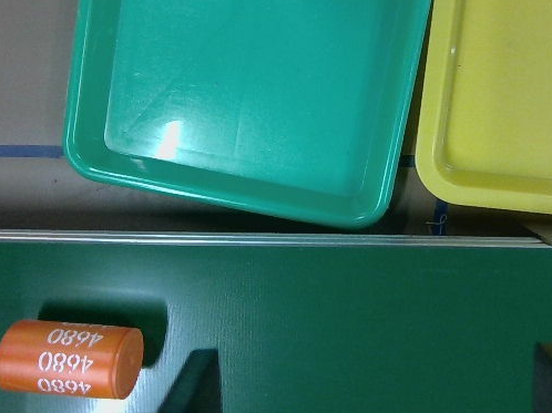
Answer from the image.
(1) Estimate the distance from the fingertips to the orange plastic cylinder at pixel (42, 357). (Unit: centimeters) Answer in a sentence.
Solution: The orange plastic cylinder at pixel (42, 357) is located 26 centimeters from the end effector's fingertips.
